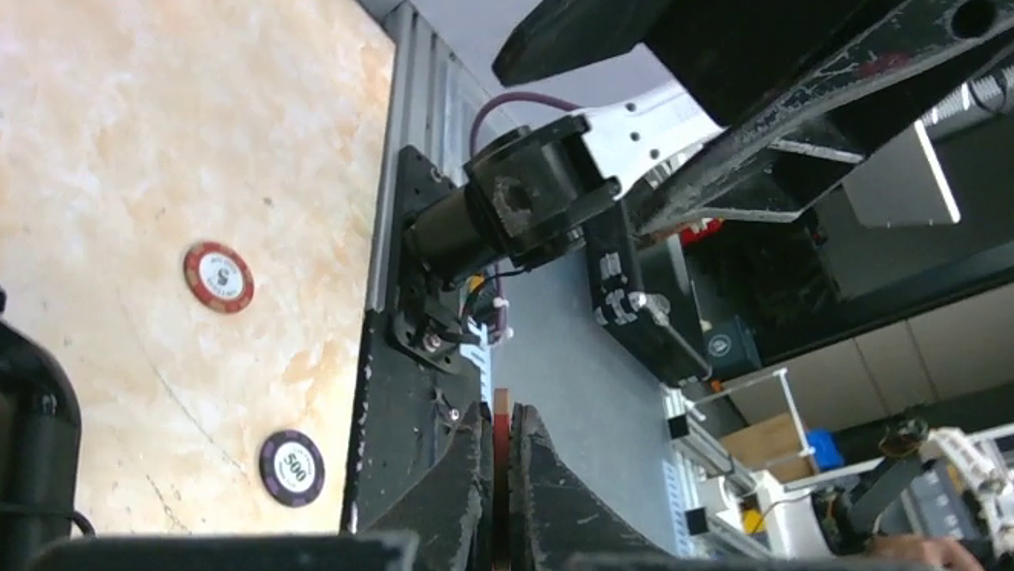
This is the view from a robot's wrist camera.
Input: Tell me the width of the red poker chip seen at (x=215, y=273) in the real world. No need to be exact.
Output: 40 mm
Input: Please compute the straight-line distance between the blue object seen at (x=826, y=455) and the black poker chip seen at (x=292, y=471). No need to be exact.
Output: 3834 mm
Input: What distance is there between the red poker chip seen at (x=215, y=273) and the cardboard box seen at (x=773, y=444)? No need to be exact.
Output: 3671 mm
